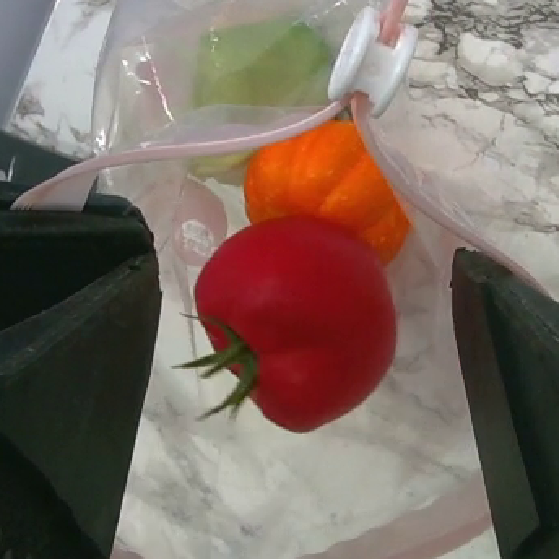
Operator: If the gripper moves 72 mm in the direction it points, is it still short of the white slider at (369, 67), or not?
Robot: No.
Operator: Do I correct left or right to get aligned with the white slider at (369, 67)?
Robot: Right.
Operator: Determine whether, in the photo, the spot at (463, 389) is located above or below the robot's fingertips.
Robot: Below.
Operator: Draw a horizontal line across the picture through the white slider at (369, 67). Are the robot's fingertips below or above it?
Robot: Below.
